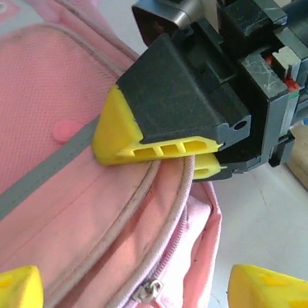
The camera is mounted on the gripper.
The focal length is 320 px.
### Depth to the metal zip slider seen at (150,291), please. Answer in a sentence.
The distance between the lens and the metal zip slider seen at (150,291) is 146mm.

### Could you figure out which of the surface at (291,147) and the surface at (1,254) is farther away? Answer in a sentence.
Of the pair the surface at (291,147) and the surface at (1,254), the one farther out is the surface at (291,147).

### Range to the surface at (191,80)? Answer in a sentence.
From where the picture was taken, the surface at (191,80) is about 143mm away.

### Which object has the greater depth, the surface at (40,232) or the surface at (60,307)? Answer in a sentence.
Of the surface at (40,232) and the surface at (60,307), the more remote from the camera is the surface at (40,232).

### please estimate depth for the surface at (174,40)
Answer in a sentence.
The camera sees the surface at (174,40) at a depth of 159mm.

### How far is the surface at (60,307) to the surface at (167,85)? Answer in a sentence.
The surface at (60,307) and the surface at (167,85) sit about 105mm from each other.

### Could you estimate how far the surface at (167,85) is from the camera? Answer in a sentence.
Looking through the camera, the surface at (167,85) is about 145mm away.

